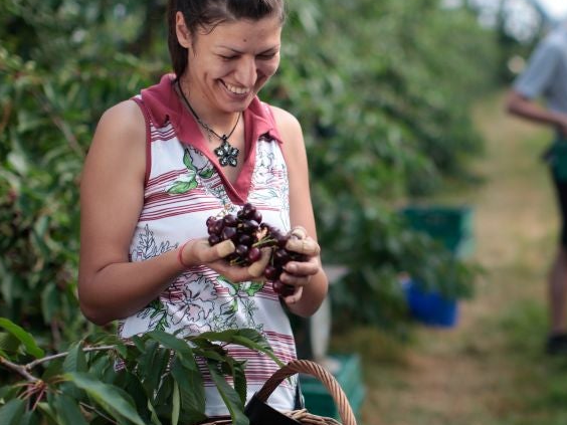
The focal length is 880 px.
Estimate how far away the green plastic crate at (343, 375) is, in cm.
376.1
